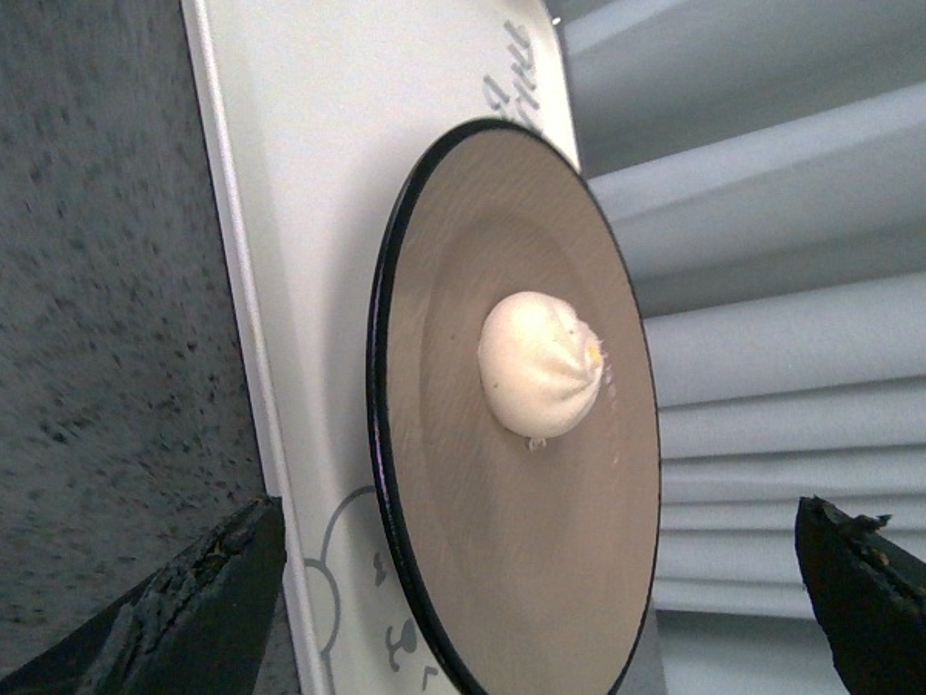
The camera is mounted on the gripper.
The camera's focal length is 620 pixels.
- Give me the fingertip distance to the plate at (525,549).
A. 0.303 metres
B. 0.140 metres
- B
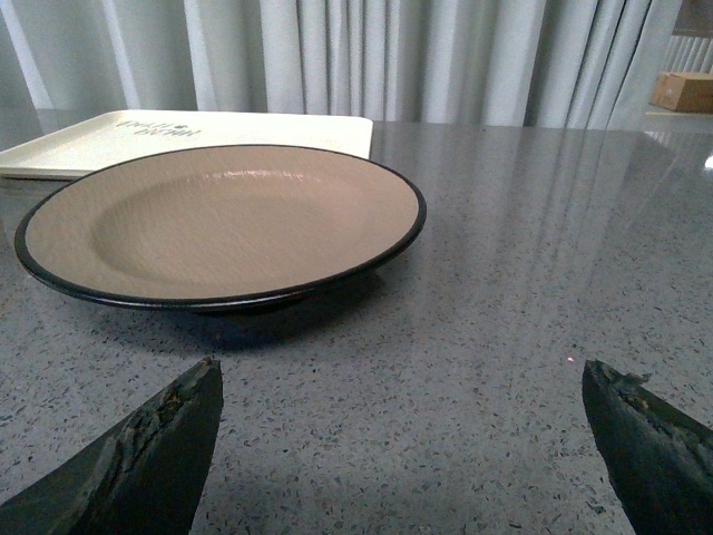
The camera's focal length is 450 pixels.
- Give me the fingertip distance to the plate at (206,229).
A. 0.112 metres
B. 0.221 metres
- B
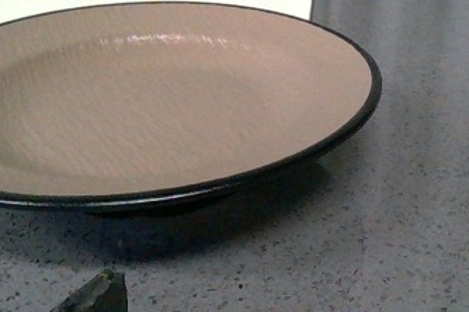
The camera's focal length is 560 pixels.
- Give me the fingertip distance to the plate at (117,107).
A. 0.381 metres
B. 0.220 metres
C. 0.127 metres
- B
